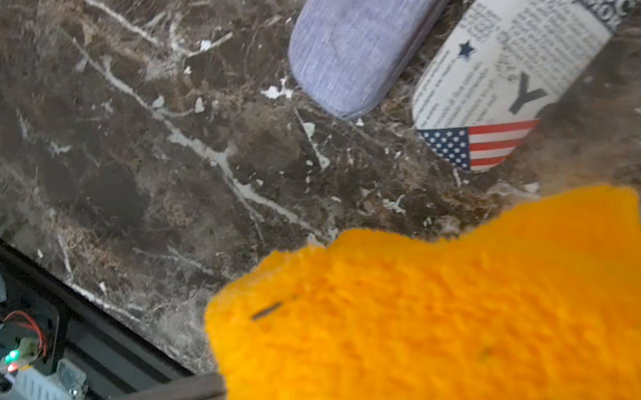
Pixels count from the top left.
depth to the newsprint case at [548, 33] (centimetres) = 17.9
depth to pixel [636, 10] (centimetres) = 18.9
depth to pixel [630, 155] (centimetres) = 19.1
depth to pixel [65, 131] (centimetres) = 39.6
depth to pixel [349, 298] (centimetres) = 6.1
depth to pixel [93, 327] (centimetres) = 39.7
